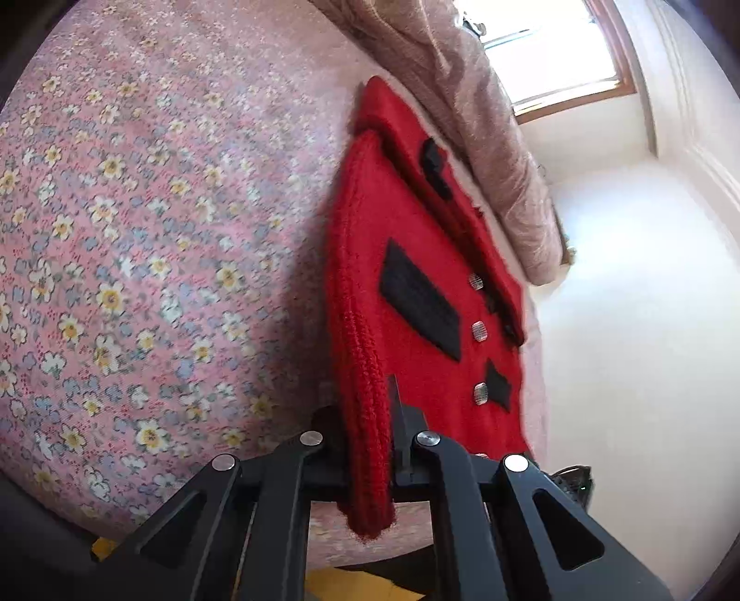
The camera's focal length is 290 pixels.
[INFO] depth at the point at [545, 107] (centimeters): 173.5
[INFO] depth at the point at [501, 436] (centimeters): 31.1
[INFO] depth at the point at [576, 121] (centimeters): 167.7
